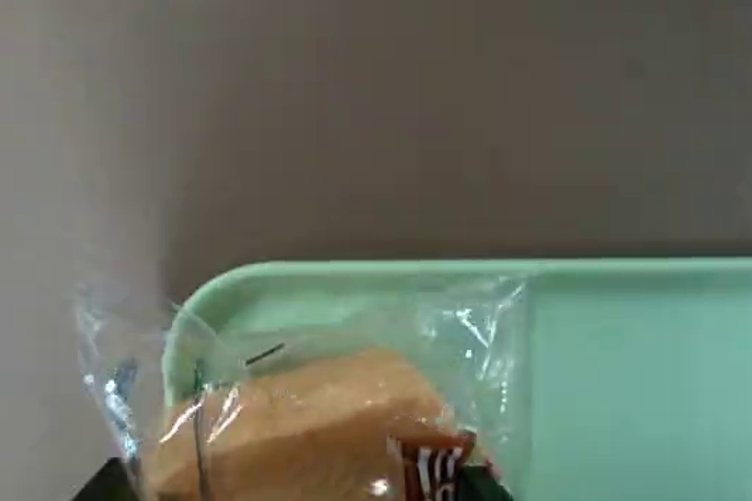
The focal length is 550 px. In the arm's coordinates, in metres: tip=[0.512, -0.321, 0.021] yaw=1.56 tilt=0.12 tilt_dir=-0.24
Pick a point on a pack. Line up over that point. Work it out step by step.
Pack: at (302, 479)
Spot straight below the gripper: (303, 467)
Gap right in the image ≈ 0.003 m
Gap up in the image ≈ 0.012 m (as if seen from straight overhead; perspective puts the point's pixel below the landing spot)
Image right, in the arm's axes = (cos(yaw), sin(yaw)) = (cos(1.56), sin(1.56)) = (0.011, 1.000)
Image up, in the arm's axes = (-sin(yaw), cos(yaw)) = (-1.000, 0.011)
Move = gap right × image right + gap up × image up = 0.003 × (0.011, 1.000) + 0.012 × (-1.000, 0.011) = (-0.012, 0.003) m
Goal = tip + move = (0.512, -0.321) + (-0.012, 0.003) = (0.500, -0.318) m
Length of the move = √((-0.012)² + 0.003²) = 0.012 m
Lined up before moving (within 0.02 m)? 0.012 < 0.02, so yes
